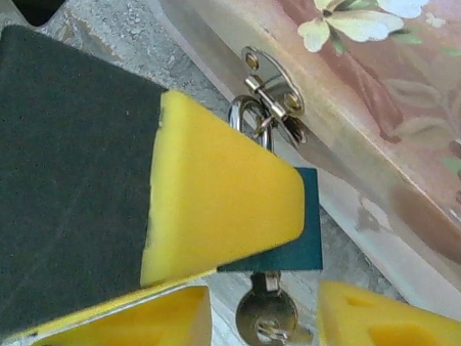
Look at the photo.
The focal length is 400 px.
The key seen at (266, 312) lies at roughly 9.0 centimeters from the camera.
